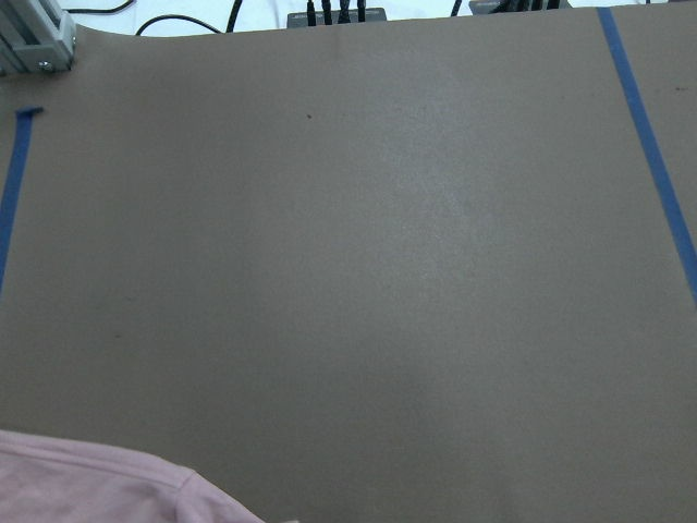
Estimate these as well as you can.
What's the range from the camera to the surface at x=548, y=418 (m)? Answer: 0.26m
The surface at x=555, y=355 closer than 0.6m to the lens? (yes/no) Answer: Yes
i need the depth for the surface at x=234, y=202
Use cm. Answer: 31cm
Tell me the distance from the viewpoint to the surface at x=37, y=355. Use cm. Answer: 27cm
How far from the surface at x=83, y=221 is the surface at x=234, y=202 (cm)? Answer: 9cm
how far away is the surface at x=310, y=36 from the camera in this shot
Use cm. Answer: 36cm
